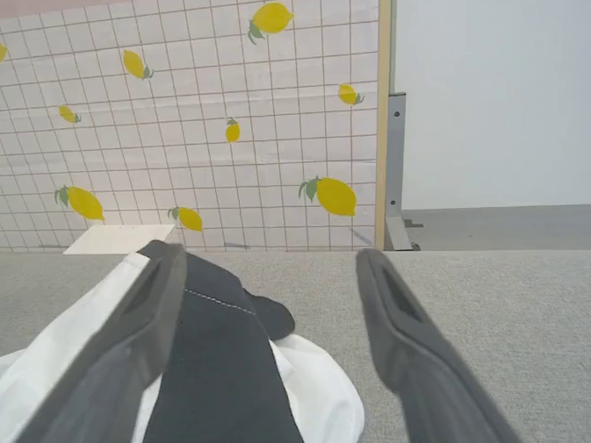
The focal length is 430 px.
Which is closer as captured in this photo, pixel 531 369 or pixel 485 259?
pixel 531 369

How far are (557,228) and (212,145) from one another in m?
0.796

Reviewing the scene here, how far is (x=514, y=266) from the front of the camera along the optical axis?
391mm

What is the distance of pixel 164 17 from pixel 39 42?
10.30 inches

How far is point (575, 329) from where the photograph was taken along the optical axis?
0.317 metres

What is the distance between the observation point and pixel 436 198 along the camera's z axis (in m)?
1.032

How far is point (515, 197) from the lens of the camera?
3.323ft

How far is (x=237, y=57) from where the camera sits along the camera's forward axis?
76.5 cm

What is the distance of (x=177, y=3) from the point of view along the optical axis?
73.3cm

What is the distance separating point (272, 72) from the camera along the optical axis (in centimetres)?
77.3

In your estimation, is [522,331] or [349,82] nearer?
[522,331]

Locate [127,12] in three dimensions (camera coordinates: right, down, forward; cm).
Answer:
(-30.0, -37.5, 74.5)

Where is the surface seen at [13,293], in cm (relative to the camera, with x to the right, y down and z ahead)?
(-26.4, 6.8, 38.1)

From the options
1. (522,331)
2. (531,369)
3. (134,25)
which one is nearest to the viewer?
(531,369)

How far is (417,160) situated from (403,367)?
959mm

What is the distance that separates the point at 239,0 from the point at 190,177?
0.351 meters

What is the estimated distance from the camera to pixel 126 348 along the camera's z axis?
0.247 ft

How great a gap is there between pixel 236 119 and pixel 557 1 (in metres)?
0.624

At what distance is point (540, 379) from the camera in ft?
0.910

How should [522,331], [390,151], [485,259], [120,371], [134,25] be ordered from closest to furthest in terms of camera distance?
[120,371] < [522,331] < [485,259] < [134,25] < [390,151]

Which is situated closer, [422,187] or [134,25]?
[134,25]

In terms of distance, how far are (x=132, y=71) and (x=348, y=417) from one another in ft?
2.482

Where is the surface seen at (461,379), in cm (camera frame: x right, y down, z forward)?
(2.7, 2.6, 7.4)
